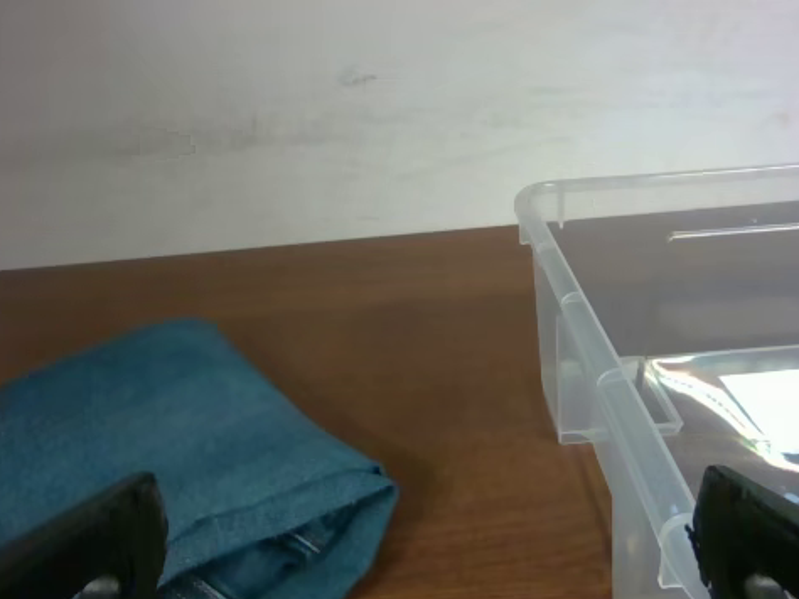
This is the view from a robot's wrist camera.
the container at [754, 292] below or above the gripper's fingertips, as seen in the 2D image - Above
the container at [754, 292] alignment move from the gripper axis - Right by 217 millimetres and down by 82 millimetres
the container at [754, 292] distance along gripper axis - 266 millimetres
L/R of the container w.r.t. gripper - Right
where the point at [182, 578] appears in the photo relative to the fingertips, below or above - Below
